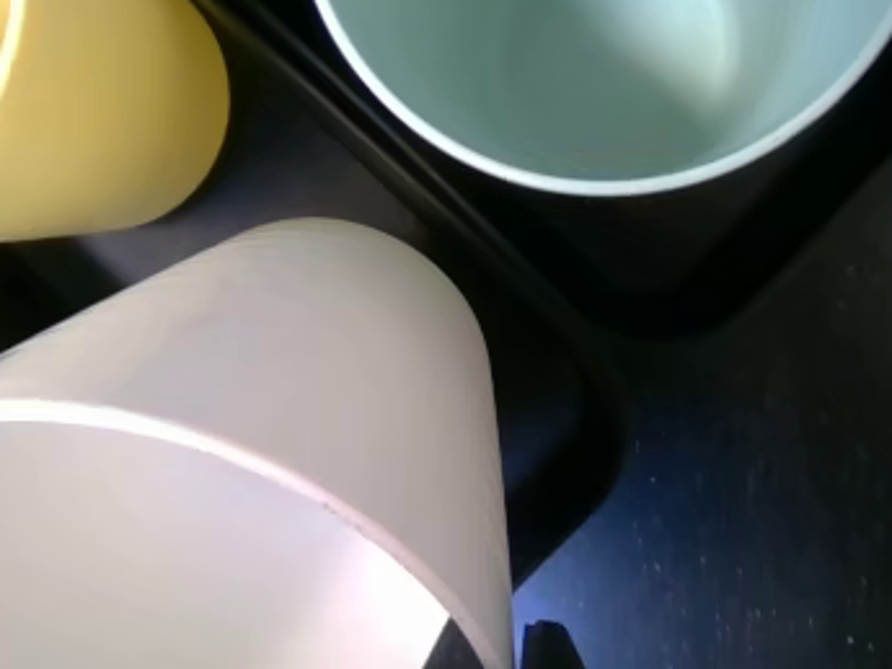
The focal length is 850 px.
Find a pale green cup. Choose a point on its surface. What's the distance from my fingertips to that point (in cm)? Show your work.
Where the fingertips would meet: at (506, 667), depth ≈ 9.7 cm
Pale green cup: at (606, 37), depth ≈ 17.1 cm
Forward = object depth − fingertip depth = 17.1 − 9.7 = 7.4 cm
Right of the fingertips ≈ 2.1 cm
Down from the fingertips ≈ -10.1 cm
Distance = √(forward² + right² + down²) = √(7.4² + 2.1² + (-10.1)²) = 12.7 cm
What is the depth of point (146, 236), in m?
0.186
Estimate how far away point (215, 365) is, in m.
0.078
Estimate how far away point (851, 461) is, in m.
0.176
